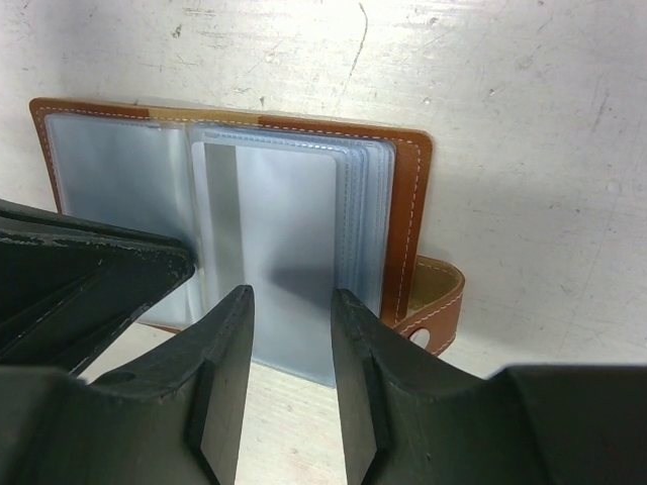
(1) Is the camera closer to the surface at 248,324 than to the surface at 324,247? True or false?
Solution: true
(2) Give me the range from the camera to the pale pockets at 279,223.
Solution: about 15.0 cm
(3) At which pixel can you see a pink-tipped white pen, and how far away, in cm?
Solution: I don't see a pink-tipped white pen.
